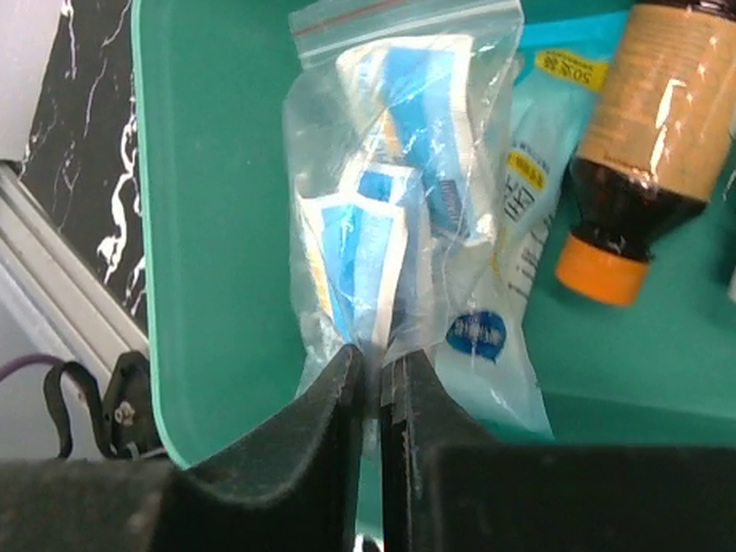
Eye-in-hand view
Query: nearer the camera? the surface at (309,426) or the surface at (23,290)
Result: Pretty sure it's the surface at (309,426).
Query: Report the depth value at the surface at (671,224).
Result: The surface at (671,224) sits about 7.3 inches away.
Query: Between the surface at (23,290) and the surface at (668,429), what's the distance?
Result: Straight line: 18.4 inches.
